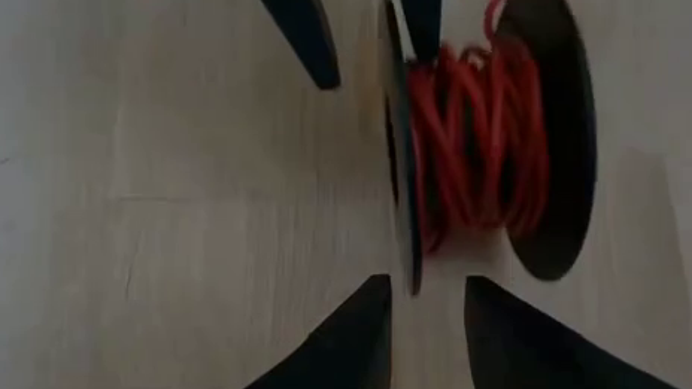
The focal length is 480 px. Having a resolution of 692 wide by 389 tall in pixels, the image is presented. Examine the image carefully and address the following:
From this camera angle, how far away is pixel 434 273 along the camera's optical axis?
13.8 cm

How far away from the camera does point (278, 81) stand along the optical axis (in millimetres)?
159

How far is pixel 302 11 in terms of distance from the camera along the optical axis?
0.317 feet

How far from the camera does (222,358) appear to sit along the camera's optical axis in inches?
5.38

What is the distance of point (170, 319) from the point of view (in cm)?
14.1

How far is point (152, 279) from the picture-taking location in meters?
0.145

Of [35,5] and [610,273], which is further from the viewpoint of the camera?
[35,5]

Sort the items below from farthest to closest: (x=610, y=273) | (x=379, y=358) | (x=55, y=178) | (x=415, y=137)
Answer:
(x=55, y=178)
(x=610, y=273)
(x=415, y=137)
(x=379, y=358)

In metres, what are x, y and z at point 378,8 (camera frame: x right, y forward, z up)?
(0.011, 0.164, 0.062)

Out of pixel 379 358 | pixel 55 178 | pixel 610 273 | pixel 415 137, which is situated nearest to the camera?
pixel 379 358

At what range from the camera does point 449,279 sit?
138 mm

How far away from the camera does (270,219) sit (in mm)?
147

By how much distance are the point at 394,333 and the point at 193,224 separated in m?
0.068

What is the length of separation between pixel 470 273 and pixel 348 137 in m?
0.056

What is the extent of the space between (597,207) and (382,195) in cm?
6.5

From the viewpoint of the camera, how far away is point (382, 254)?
14.1 cm

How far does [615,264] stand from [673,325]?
2.3cm

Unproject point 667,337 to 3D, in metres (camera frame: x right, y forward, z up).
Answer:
(0.092, 0.128, -0.041)

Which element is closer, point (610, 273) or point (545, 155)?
point (545, 155)

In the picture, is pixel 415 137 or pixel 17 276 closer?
pixel 415 137

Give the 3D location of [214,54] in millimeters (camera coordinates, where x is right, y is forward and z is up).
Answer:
(-43, 164, 46)

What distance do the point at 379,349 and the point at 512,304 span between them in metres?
0.026

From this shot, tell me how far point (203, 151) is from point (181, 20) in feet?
0.158
